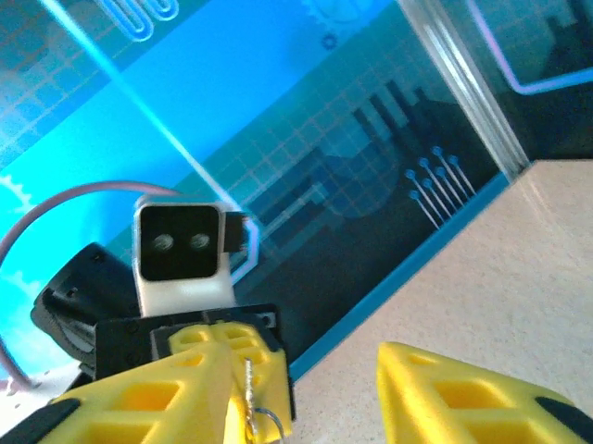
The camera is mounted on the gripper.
Input: For this image, determine the depth of the point at (353, 337).
Output: 26 inches
Input: How far is the point at (480, 200) located from the point at (379, 326)?
Output: 14 inches
Input: Compare the point at (370, 63) with the point at (461, 336): which one is closer to the camera?
Output: the point at (461, 336)
